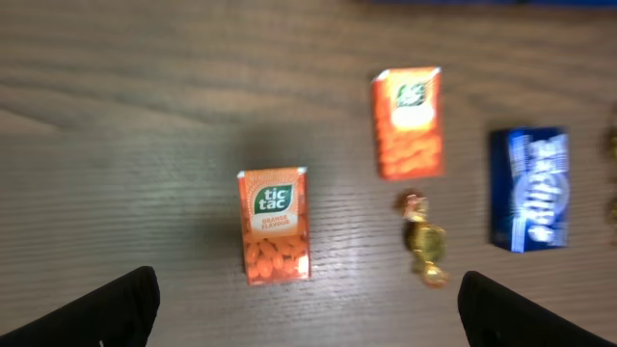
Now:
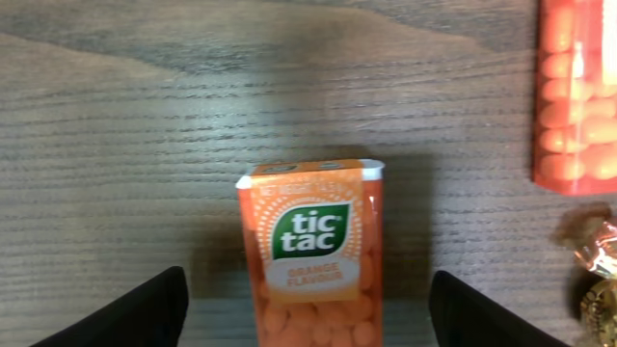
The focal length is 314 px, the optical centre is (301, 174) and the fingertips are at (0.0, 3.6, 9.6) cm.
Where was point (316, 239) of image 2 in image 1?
[276, 203]
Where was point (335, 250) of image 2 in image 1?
[286, 208]
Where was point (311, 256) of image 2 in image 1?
[274, 212]
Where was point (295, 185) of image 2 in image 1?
[266, 175]
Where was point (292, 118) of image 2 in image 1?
[260, 148]
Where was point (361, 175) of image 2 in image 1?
[296, 171]
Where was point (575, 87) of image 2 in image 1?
[387, 134]
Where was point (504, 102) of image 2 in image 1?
[363, 140]
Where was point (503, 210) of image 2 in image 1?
[367, 193]
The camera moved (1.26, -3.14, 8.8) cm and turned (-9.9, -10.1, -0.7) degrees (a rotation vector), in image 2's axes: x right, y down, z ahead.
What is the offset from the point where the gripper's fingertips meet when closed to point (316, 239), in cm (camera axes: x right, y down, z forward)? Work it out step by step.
Match in image 1: (276, 203)
Lens distortion: small
With the camera's turn undone = (276, 203) rotated by (9.9, 10.1, 0.7) degrees = (332, 149)
Disparity in y = 149 - 239 = -90 px
Pixels from centre = 149 - 174 = -25 px
Depth = (focal length * move down - pixels from centre * move ahead) / disparity = (314 * (-3.14) - (-25) * 8.8) / (-90) = (-985.96 - (-220)) / (-90) = -765.96 / (-90) = 8.5 cm
Right of the camera = (x - centre x) * depth / focal length = (316 - 301) * 8.5 / 314 = 0.4 cm
Down from the camera = (y - centre y) * depth / focal length = (239 - 174) * 8.5 / 314 = 1.8 cm
Offset = (right, down, depth) - fingertips = (0.4, 1.8, 8.5) - (0.0, 3.6, 9.6) = (0.4, -1.8, -1.1) cm
Between the fingers? no
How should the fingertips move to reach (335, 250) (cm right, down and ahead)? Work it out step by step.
Match in image 1: (286, 208)
Lens distortion: small
With the camera's turn undone = (286, 208) rotated by (9.9, 10.1, 0.7) degrees = (342, 154)
Disparity in y = 154 - 250 = -96 px
Pixels from centre = 154 - 174 = -20 px
Depth = (focal length * move down - pixels from centre * move ahead) / disparity = (314 * (-3.14) - (-20) * 8.8) / (-96) = (-985.96 - (-176)) / (-96) = -809.96 / (-96) = 8.4 cm
Right of the camera = (x - centre x) * depth / focal length = (335 - 301) * 8.4 / 314 = 0.9 cm
Down from the camera = (y - centre y) * depth / focal length = (250 - 174) * 8.4 / 314 = 2.0 cm
Offset = (right, down, depth) - fingertips = (0.9, 2.0, 8.4) - (0.0, 3.6, 9.6) = (0.9, -1.6, -1.2) cm
Between the fingers? no
